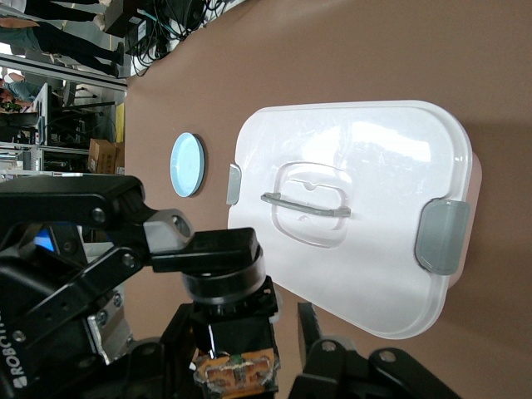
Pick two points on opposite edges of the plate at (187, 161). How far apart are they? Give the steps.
True size ≈ 18.1 cm
Edge pixels: (187, 133), (187, 196)
Size in pixels = 196 − 133 = 63 px
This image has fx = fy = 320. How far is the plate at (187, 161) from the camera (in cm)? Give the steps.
Depth = focal length × true size / size in pixels = 320 × 18.1 / 63 = 91.9 cm
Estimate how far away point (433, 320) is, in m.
0.293
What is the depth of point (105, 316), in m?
0.143
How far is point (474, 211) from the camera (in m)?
0.381
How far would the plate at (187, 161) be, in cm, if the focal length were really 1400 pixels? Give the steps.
Depth = focal length × true size / size in pixels = 1400 × 18.1 / 63 = 402.2 cm
